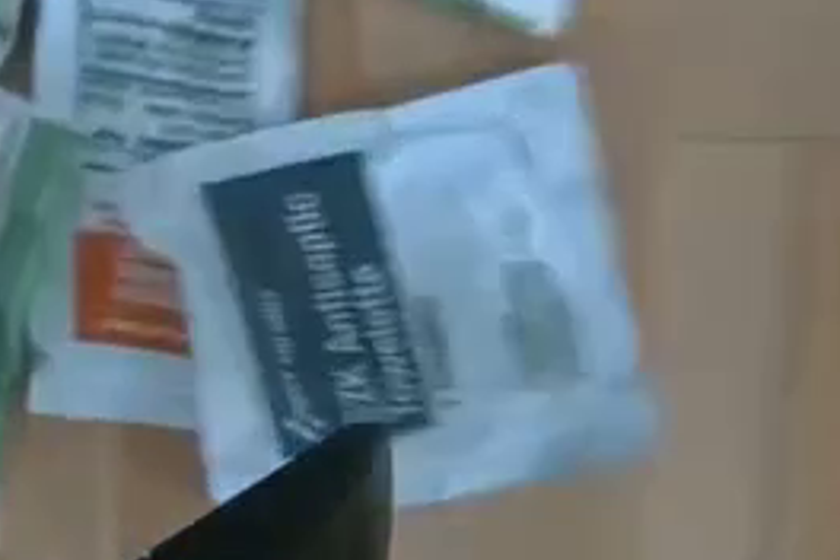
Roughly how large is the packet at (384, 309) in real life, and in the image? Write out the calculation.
True span ≈ 5.4 cm
Edges: (199, 352), (614, 257)
Apparent span = √((614 - 199)² + (352 - 257)²) = 426 px
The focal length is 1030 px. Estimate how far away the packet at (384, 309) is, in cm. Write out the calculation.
Distance = focal length · true span / apparent span = 1030 · 5.4 / 426 = 13.1 cm
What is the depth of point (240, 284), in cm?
12.8
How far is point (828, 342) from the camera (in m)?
0.134
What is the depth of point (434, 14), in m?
0.120
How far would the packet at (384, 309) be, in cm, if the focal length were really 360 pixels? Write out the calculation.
Distance = focal length · true span / apparent span = 360 · 5.4 / 426 = 4.6 cm
